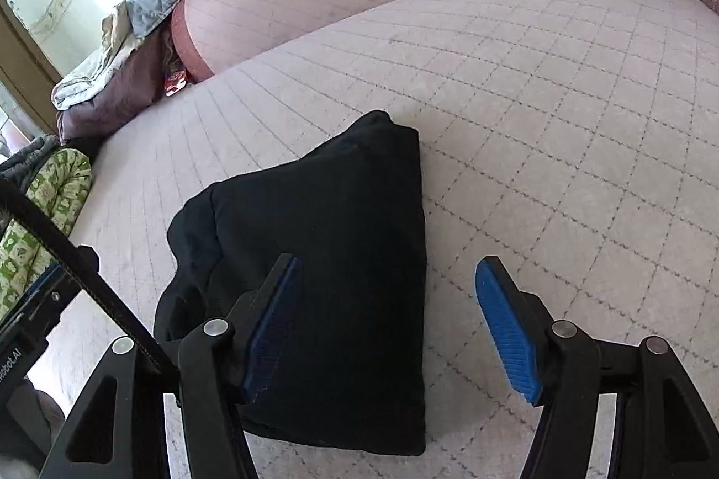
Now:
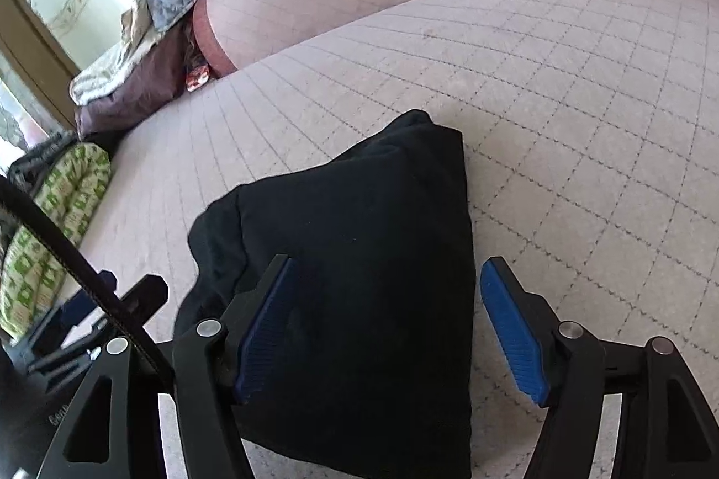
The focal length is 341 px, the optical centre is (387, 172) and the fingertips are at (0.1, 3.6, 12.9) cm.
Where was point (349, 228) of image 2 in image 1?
[309, 219]
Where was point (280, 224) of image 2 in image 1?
[251, 217]
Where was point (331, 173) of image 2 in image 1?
[297, 169]
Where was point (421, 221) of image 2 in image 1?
[373, 211]
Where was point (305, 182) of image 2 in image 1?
[273, 178]
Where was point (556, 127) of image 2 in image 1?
[509, 123]
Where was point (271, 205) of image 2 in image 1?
[243, 200]
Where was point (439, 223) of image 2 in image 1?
[395, 215]
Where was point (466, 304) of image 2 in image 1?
[417, 289]
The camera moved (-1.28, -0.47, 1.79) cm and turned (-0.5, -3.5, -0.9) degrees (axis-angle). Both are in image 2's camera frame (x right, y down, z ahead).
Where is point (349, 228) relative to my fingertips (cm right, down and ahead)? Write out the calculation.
Match in image 1: (309, 219)
Lens distortion: too large to triangulate
Depth ≈ 16.4 cm
Right of the camera = (x - centre x) · depth / focal length = (349 - 387) · 16.4 / 341 = -1.8 cm
Down from the camera = (y - centre y) · depth / focal length = (228 - 172) · 16.4 / 341 = 2.7 cm
From the fingertips = (right, down, depth) - fingertips = (-1.8, 2.7, 16.4) - (0.1, 3.6, 12.9) = (-1.9, -0.9, 3.5) cm
Is that point where the fingertips would close? no
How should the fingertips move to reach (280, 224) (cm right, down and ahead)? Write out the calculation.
Match in image 1: (251, 217)
Lens distortion: too large to triangulate
Depth ≈ 18.4 cm
Right of the camera ≈ -6.0 cm
Down from the camera ≈ 2.9 cm
From the fingertips = (right, down, depth) - fingertips = (-6.0, 2.9, 18.4) - (0.1, 3.6, 12.9) = (-6.1, -0.7, 5.5) cm
Is that point where the fingertips would close? no
